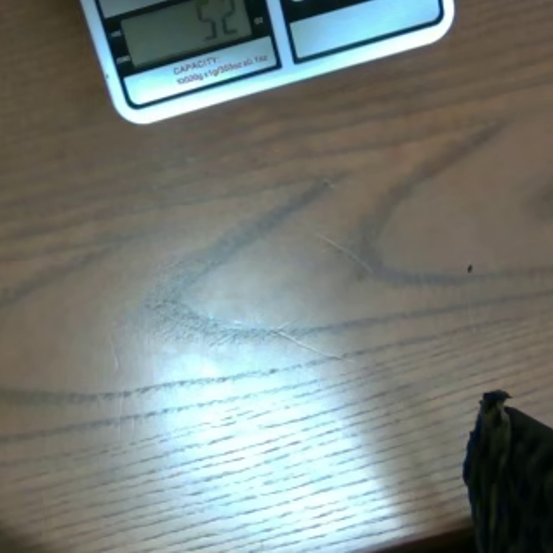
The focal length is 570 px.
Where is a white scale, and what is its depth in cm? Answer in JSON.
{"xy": [233, 13], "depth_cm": 23.4}
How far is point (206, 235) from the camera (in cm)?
26.7
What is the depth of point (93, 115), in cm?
25.6
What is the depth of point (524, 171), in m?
0.27
